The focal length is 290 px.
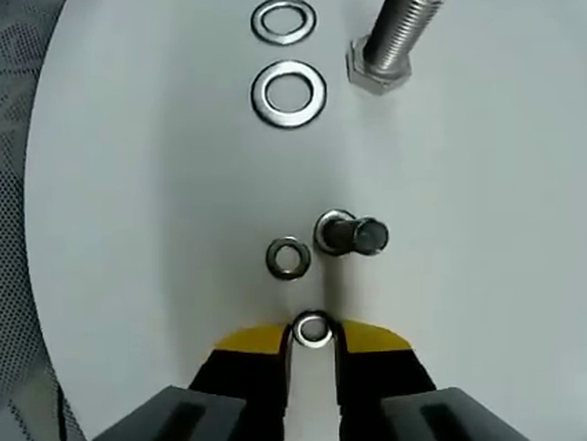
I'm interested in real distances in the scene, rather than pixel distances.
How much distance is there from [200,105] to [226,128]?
2.0 centimetres

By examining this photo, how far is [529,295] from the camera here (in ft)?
0.422

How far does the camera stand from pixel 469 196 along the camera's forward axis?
130 millimetres

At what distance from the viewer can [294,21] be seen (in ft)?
0.433

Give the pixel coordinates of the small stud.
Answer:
(349, 234)

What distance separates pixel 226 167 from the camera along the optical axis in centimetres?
13.0

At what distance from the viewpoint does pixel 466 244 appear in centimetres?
12.9

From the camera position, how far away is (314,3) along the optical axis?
0.132 meters

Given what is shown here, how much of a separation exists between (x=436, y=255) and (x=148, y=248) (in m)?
0.139

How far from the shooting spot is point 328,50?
0.131 metres

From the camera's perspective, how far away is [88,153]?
0.426 feet

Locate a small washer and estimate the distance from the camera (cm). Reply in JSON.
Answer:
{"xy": [313, 330], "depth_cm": 12.8}

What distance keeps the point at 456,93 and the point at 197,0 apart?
16.3cm

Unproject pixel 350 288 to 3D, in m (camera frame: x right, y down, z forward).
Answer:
(0.026, 0.031, 0.128)

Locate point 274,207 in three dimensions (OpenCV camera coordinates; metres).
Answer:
(-0.008, -0.006, 0.129)

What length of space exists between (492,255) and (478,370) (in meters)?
0.069
